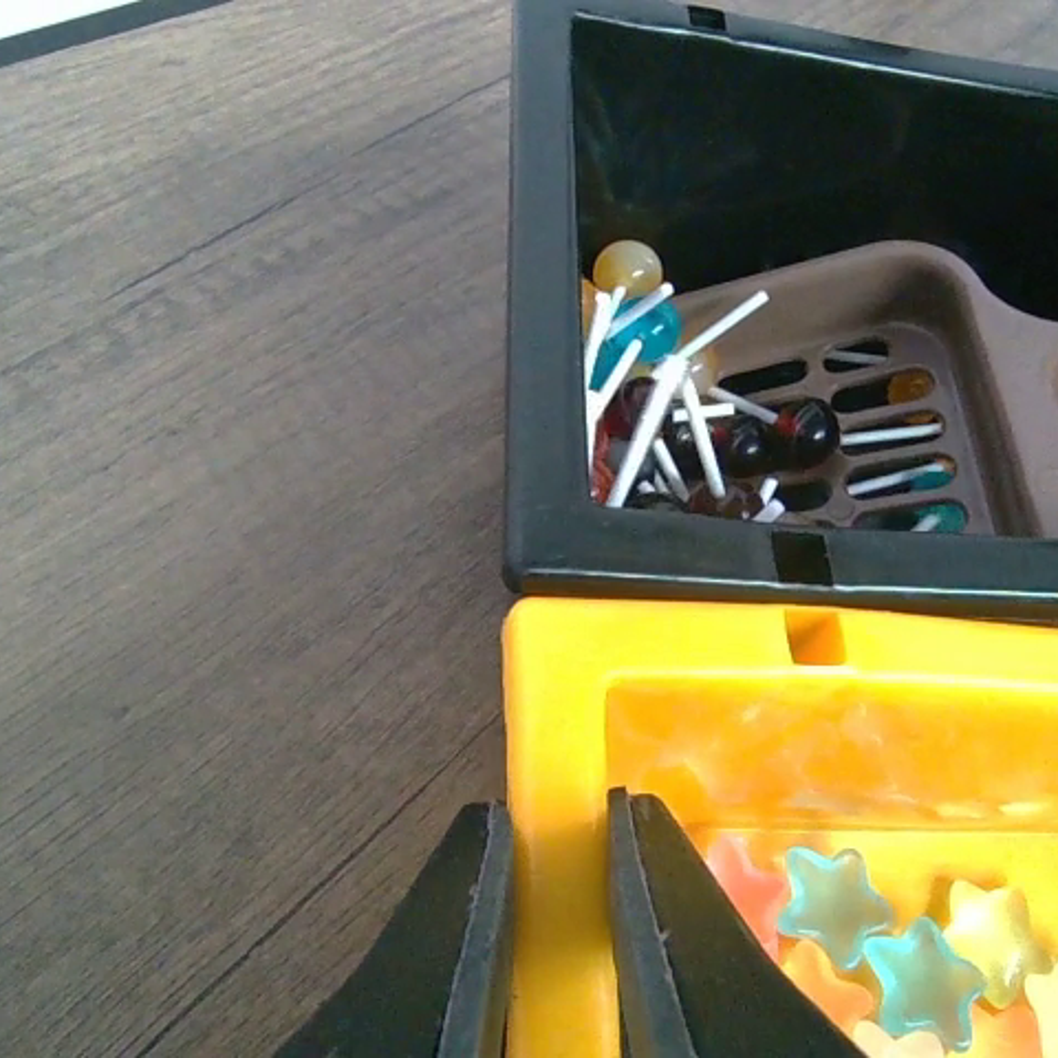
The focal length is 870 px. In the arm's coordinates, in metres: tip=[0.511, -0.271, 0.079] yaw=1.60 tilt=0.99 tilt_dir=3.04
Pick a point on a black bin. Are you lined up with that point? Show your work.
Black bin: pixel (741, 144)
Going straight down, the gripper lands at: (563, 851)
Gap right in the picture ≈ 0.037 m
Gap up in the picture ≈ 0.135 m
Picture right, in the arm's axes = (cos(yaw), sin(yaw)) = (cos(1.60), sin(1.60)) = (-0.029, 1.000)
Picture up, in the arm's axes = (-sin(yaw), cos(yaw)) = (-1.000, -0.029)
Move = gap right * picture right + gap up * picture up = 0.037 * (-0.029, 1.000) + 0.135 * (-1.000, -0.029) = (-0.136, 0.033) m
Target = tip + move = (0.511, -0.271) + (-0.136, 0.033) = (0.375, -0.238) m
Length of the move = sqrt((-0.136)^2 + 0.033^2) = 0.140 m
Lined up (within 0.02 m)? 0.140 >= 0.02, so no
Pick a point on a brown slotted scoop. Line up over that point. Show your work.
Brown slotted scoop: pixel (1037, 402)
Going straight down, the gripper lands at: (563, 851)
Gap right in the picture ≈ 0.089 m
Gap up in the picture ≈ 0.081 m
Picture right, in the arm's axes = (cos(yaw), sin(yaw)) = (cos(1.60), sin(1.60)) = (-0.029, 1.000)
Picture up, in the arm's axes = (-sin(yaw), cos(yaw)) = (-1.000, -0.029)
Move = gap right * picture right + gap up * picture up = 0.089 * (-0.029, 1.000) + 0.081 * (-1.000, -0.029) = (-0.084, 0.087) m
Target = tip + move = (0.511, -0.271) + (-0.084, 0.087) = (0.427, -0.184) m
Length of the move = sqrt((-0.084)^2 + 0.087^2) = 0.121 m
Lined up to begin with (within 0.02 m)? 0.121 >= 0.02, so no
